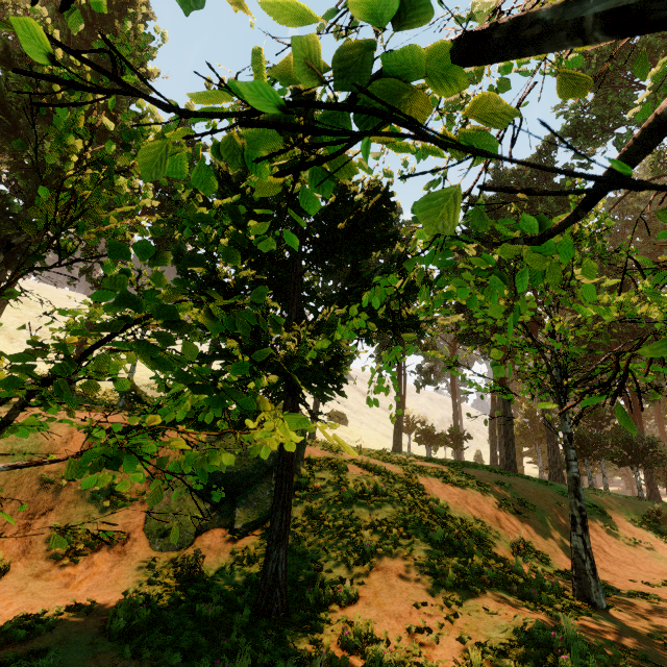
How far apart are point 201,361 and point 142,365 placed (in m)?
45.2

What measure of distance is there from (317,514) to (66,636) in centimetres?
638

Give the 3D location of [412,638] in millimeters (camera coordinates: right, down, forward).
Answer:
(1428, 5531, 6051)

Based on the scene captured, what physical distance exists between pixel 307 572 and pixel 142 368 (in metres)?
41.0

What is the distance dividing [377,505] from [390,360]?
9.33 meters

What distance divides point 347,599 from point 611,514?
1734cm

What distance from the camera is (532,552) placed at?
1257cm

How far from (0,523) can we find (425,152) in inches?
483

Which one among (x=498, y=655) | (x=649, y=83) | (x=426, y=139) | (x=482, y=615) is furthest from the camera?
(x=482, y=615)

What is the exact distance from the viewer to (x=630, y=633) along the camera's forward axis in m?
7.37

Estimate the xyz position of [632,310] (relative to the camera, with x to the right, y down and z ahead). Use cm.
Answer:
(690, -54, 771)

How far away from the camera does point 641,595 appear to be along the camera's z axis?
10.4 metres

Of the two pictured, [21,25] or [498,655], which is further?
[498,655]

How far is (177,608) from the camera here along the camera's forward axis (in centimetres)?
683

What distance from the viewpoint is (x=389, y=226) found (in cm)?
890

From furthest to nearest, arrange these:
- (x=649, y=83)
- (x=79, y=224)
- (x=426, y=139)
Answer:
(x=649, y=83)
(x=79, y=224)
(x=426, y=139)

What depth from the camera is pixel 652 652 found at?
6.48 m

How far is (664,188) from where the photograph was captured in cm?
57

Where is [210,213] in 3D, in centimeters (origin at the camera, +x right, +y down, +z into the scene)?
(-105, -102, 283)

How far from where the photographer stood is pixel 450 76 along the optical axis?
111cm

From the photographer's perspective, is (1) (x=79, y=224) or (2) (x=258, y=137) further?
(1) (x=79, y=224)

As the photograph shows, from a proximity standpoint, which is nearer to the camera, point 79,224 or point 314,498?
point 79,224

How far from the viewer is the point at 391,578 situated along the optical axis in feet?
26.4
